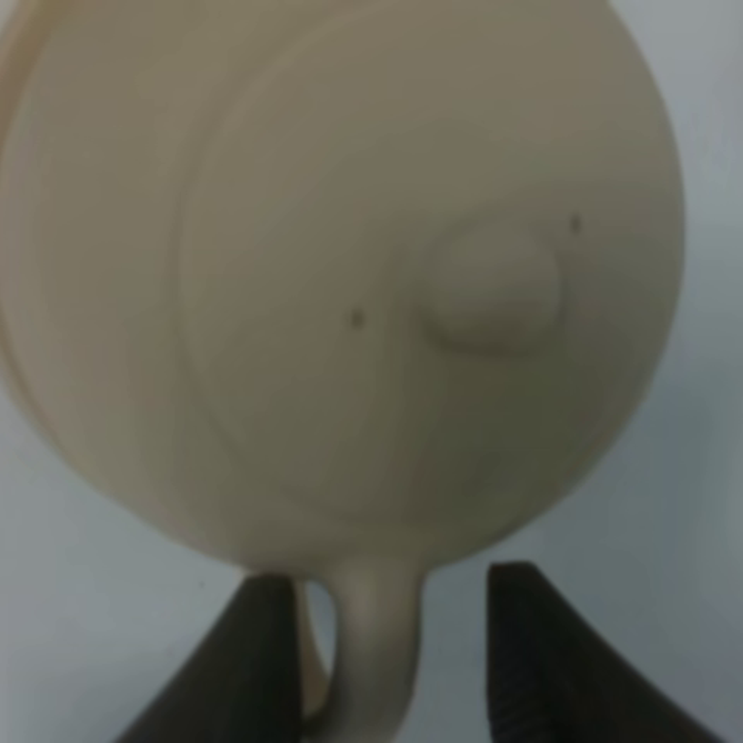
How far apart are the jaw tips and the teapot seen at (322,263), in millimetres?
44 mm
